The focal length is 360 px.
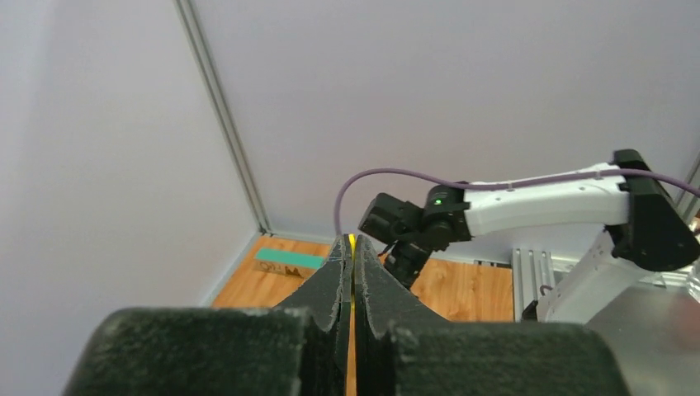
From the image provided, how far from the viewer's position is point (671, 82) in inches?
23.87

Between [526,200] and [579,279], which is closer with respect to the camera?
[526,200]

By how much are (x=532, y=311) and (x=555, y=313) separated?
0.243 feet

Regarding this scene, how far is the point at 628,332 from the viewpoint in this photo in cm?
70.5

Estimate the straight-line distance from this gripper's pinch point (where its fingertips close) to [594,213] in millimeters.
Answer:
386

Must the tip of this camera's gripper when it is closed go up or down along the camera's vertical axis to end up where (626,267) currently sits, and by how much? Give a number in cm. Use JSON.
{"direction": "down", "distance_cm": 6.6}

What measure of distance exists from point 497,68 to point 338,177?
17.90 inches

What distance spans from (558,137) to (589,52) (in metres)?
0.166

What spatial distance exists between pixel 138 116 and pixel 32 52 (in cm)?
18.6

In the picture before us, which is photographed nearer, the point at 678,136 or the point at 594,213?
the point at 594,213

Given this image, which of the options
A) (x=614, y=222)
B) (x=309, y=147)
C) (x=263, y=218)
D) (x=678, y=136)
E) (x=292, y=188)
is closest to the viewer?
(x=614, y=222)

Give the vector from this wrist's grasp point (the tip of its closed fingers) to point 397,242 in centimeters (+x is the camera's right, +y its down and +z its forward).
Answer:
(6.4, 4.5, 39.9)

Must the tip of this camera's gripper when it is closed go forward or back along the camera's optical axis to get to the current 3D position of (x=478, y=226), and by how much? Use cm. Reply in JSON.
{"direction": "forward", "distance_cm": 31.8}

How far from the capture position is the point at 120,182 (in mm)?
667

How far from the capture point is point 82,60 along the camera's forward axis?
58.5 cm

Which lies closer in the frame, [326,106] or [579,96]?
[579,96]

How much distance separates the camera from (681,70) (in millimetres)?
592

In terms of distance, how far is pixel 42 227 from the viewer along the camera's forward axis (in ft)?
1.804

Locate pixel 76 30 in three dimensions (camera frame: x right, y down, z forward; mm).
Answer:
(-454, -278, 572)

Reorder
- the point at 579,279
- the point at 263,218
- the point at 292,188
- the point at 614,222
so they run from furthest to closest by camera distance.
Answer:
the point at 263,218
the point at 292,188
the point at 579,279
the point at 614,222

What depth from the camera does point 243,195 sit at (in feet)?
3.399

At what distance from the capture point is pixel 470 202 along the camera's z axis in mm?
467

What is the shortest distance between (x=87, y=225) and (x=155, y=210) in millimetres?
142

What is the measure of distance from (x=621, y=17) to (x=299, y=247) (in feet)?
2.822

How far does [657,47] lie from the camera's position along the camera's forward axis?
582 mm

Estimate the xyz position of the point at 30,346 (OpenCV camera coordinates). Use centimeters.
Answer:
(-50.6, 22.7, 54.9)

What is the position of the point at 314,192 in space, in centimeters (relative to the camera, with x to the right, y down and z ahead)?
(-11.8, -2.4, 99.8)
